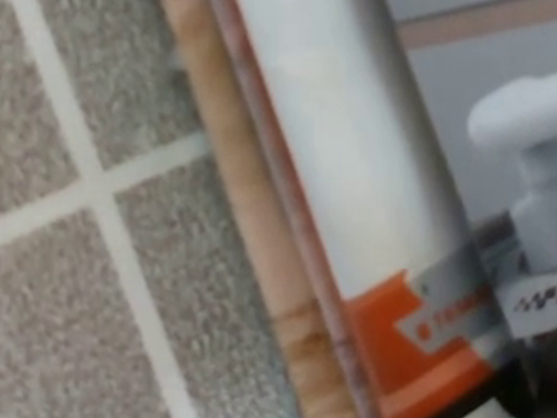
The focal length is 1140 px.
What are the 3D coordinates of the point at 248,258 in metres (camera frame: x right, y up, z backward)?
(-0.003, -0.006, -0.128)

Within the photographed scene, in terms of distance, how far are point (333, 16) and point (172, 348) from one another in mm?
40

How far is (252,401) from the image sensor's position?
0.13 meters

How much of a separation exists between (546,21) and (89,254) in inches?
2.18

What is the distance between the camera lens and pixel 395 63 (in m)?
0.13

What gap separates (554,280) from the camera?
129 millimetres

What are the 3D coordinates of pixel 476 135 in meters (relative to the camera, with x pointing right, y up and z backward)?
(0.022, 0.008, -0.127)

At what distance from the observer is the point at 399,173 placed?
12.6 cm

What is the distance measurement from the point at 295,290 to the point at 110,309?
0.02 metres

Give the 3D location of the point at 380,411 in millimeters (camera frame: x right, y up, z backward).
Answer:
(11, -22, -129)

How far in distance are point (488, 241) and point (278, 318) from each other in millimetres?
25

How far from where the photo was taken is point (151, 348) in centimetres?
12.5

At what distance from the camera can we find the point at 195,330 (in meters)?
0.13

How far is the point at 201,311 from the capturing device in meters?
0.13

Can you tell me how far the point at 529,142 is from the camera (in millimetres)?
127

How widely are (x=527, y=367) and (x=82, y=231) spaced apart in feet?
0.17

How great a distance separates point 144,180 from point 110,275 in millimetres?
11

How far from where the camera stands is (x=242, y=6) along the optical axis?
11.8cm
